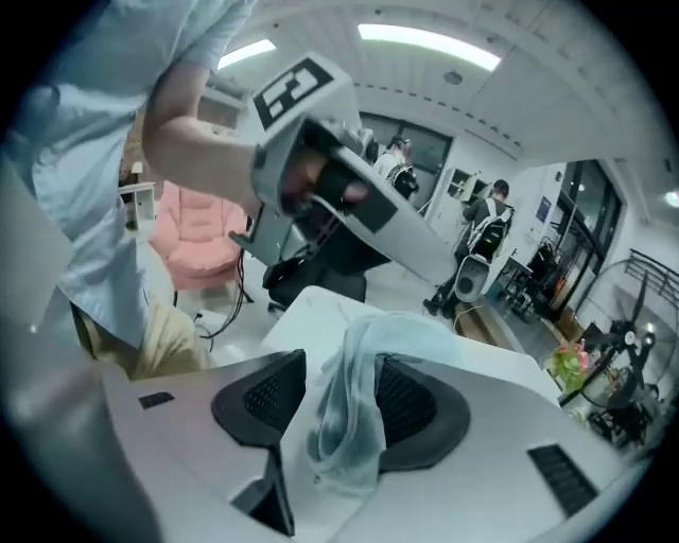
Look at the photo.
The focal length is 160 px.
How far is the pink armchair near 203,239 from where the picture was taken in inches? 37.7
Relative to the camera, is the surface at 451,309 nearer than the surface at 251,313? no
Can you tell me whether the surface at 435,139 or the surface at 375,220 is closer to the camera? surface at 375,220
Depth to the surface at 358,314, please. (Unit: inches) 11.1
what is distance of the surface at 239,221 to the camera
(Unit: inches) 39.9
